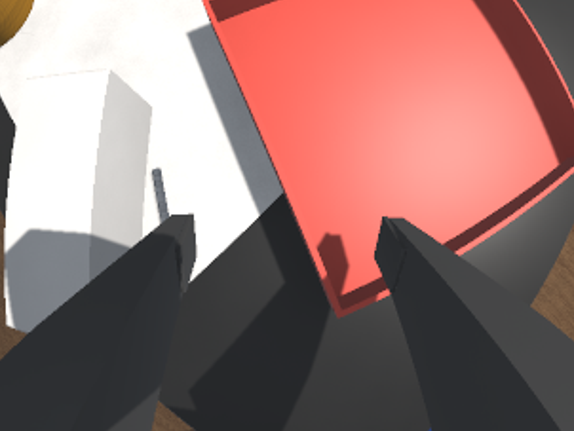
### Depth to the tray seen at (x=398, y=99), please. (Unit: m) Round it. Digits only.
0.14

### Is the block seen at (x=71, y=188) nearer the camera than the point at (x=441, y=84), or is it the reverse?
block seen at (x=71, y=188)

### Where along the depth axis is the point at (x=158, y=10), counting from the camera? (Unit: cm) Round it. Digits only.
14

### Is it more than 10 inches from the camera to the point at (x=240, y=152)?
No

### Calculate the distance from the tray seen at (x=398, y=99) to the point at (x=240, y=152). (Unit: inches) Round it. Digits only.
3

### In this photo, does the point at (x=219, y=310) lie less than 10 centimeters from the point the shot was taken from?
No

